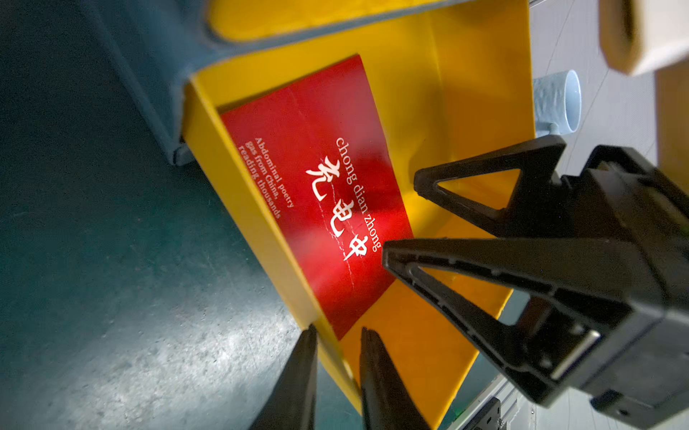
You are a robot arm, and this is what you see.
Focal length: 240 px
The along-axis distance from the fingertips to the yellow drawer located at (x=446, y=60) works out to 15.4 centimeters.
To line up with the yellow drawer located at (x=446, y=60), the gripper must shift right.
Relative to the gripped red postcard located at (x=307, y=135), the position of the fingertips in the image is lower.
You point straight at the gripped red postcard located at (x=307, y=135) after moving 1.8 centimeters left and 6.4 centimeters up.
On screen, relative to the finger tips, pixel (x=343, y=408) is lower.
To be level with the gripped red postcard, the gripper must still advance 6.8 centimeters.
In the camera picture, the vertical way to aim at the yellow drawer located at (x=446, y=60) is up.
